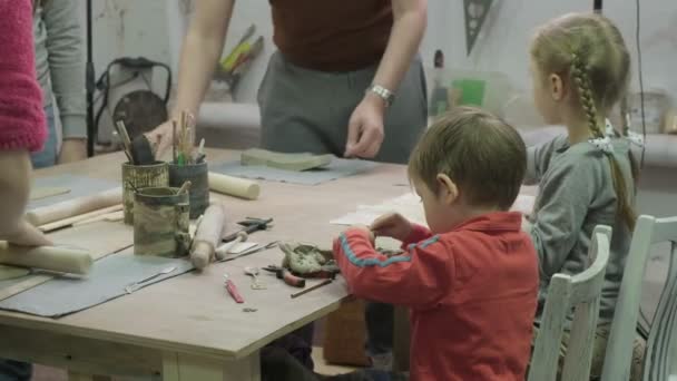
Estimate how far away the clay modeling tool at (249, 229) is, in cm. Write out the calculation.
Edge pixels: (222, 237), (273, 220)
Real size across the line of sight ≈ 8.9 cm
Apparent size = √((273 - 222)² + (237 - 220)²) = 54 px
Focal length ≈ 1690 px
Depth = focal length · real size / apparent size = 1690 · 8.9 / 54 = 278.5 cm
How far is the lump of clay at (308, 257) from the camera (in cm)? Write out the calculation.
Edge pixels: (282, 265), (337, 267)
Real size across the line of sight ≈ 8.4 cm
Apparent size = √((337 - 282)² + (267 - 265)²) = 55 px
Depth = focal length · real size / apparent size = 1690 · 8.4 / 55 = 258.1 cm
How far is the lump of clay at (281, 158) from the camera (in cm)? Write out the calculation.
Edge pixels: (240, 156), (328, 164)
Real size across the line of sight ≈ 17.4 cm
Apparent size = √((328 - 240)² + (164 - 156)²) = 88 px
Depth = focal length · real size / apparent size = 1690 · 17.4 / 88 = 334.2 cm
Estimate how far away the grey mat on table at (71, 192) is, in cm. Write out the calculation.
Edge pixels: (27, 206), (120, 183)
Real size across the line of sight ≈ 17.8 cm
Apparent size = √((120 - 27)² + (206 - 183)²) = 96 px
Depth = focal length · real size / apparent size = 1690 · 17.8 / 96 = 313.4 cm
